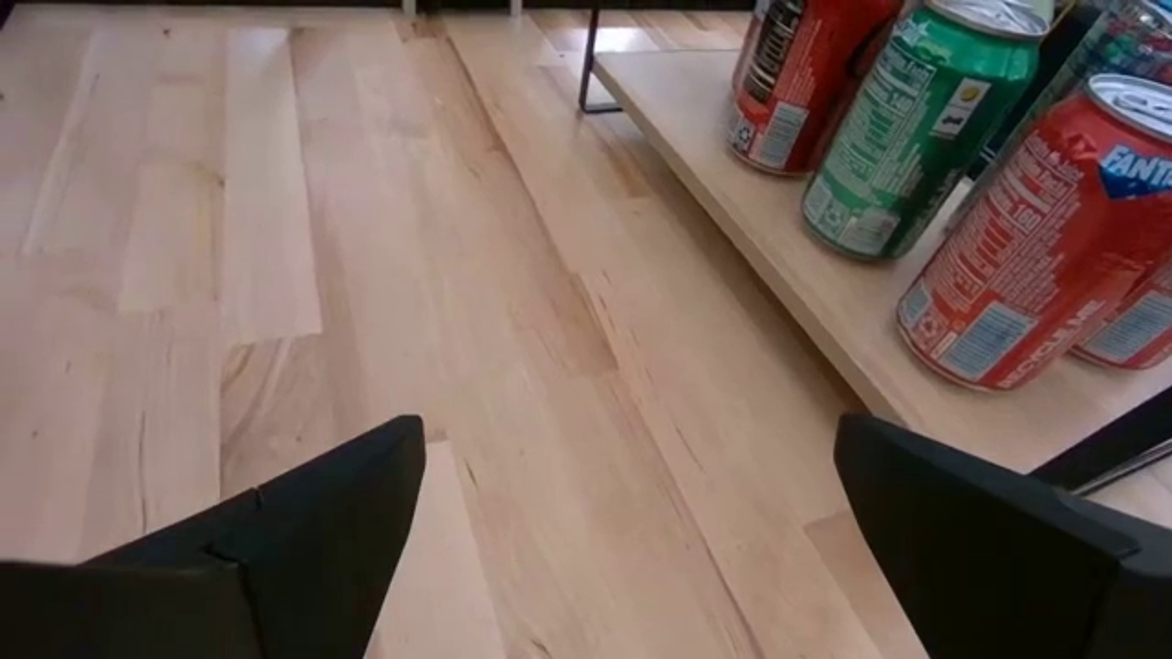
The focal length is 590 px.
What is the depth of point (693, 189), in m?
0.365
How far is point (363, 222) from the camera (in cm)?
35.6
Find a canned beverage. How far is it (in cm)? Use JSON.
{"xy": [1128, 345], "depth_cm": 27.7}
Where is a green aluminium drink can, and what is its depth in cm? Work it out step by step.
Pixel: (949, 75)
Edges: (862, 82), (973, 156)
Span in the image = sqrt((973 - 862)^2 + (156 - 82)^2) = 133 px
Physical span ≈ 6.0 cm
Depth = focal length * physical span / span in the image = 590 * 6.0 / 133 = 26.6 cm
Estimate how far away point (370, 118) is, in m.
0.434
